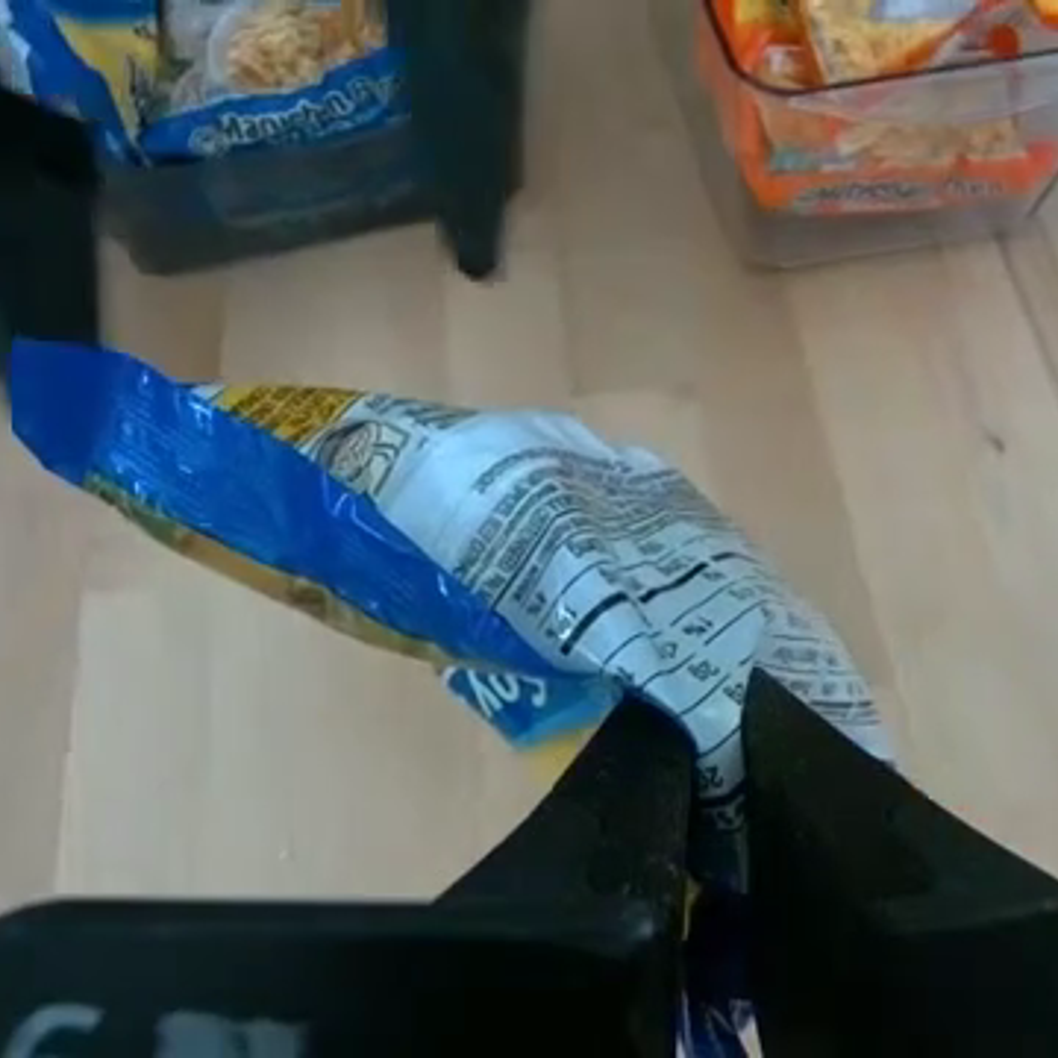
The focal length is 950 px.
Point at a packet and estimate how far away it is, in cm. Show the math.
Location: (492, 542)
Endpoints: (391, 645), (535, 413)
Size in pixels = √((535 - 391)² + (645 - 413)²) = 273 px
Real size ≈ 3.3 cm
Distance = focal length · real size / size in pixels = 950 · 3.3 / 273 = 11.5 cm
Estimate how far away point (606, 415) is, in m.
0.381
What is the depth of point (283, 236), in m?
0.415
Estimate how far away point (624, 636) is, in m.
0.100
